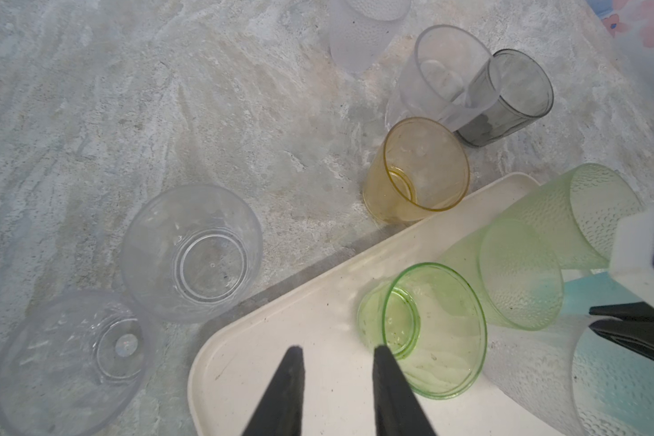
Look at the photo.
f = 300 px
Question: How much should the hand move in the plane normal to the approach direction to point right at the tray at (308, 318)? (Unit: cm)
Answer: 2.5 to the left, 11.0 down

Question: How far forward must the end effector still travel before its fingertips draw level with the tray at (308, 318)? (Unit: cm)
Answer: 11.3

